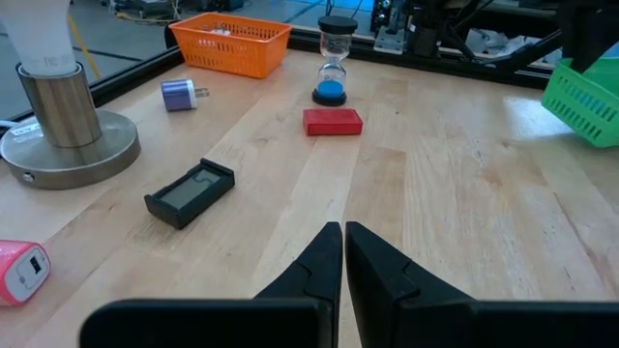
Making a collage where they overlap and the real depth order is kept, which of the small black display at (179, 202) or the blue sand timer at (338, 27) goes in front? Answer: the small black display
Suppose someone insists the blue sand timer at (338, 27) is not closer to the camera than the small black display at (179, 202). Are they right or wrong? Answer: right
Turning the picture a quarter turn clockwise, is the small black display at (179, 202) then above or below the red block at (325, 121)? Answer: above
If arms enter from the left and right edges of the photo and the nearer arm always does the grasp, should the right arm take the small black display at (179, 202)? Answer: no
